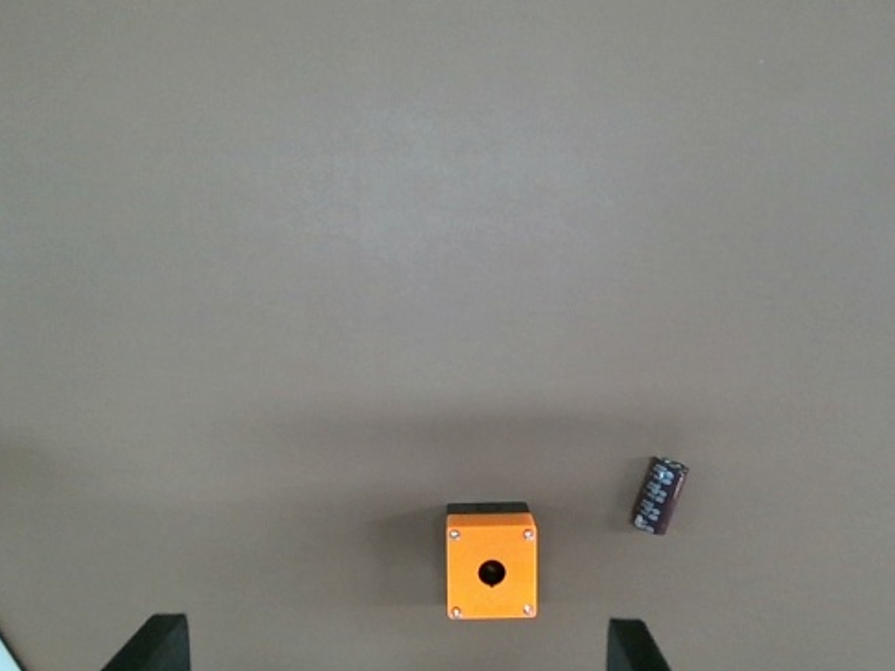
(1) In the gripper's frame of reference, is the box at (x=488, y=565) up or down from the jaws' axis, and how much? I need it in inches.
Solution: Go 5.5 inches down.
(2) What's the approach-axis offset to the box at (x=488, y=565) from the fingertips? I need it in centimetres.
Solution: The box at (x=488, y=565): 40.2 centimetres.
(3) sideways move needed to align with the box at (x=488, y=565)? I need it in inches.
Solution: Looks like 1.8 inches to the right.
